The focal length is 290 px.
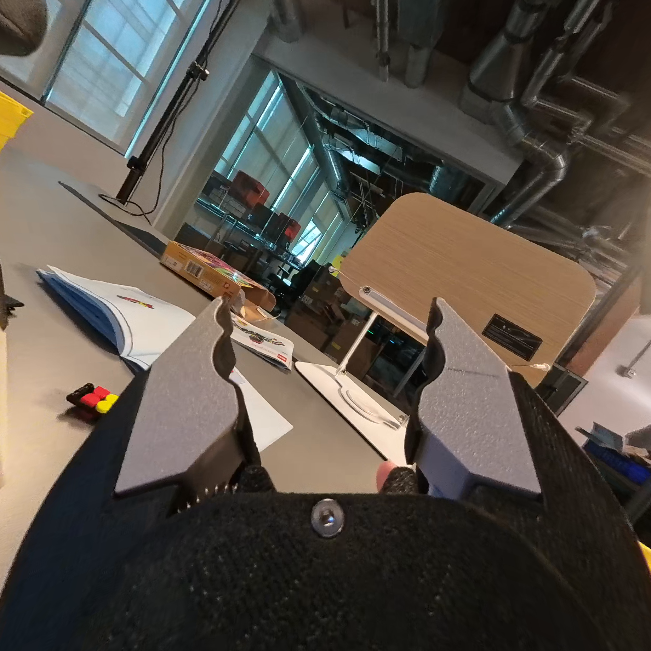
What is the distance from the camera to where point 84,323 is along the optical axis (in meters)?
0.251

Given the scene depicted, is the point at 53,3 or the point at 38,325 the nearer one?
the point at 38,325

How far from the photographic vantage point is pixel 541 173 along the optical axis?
241.2cm

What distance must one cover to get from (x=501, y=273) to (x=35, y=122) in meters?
3.406

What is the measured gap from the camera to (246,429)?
7.6 cm

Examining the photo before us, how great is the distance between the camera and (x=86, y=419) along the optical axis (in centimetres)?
17.4

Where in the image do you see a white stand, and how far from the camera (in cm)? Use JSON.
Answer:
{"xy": [469, 267], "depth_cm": 44.9}

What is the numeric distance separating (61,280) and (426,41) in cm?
299.3

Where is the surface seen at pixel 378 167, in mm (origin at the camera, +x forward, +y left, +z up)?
(4404, -841, 2481)

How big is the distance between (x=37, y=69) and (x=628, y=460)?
4.819 m

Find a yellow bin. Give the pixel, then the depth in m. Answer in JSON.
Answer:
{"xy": [5, 120], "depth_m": 0.416}

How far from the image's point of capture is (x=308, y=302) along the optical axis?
428.9 centimetres

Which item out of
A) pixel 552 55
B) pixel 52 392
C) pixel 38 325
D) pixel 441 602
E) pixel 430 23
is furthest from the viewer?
pixel 430 23

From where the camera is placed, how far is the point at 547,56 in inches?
69.95

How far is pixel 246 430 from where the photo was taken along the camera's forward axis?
76 mm

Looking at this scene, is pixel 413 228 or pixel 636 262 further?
pixel 636 262

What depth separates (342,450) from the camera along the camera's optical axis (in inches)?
12.55

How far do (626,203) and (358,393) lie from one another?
3.589 metres

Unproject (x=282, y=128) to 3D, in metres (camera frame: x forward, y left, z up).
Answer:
(4.614, 0.698, 3.233)

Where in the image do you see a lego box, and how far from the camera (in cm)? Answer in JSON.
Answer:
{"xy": [211, 270], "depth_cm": 50.6}
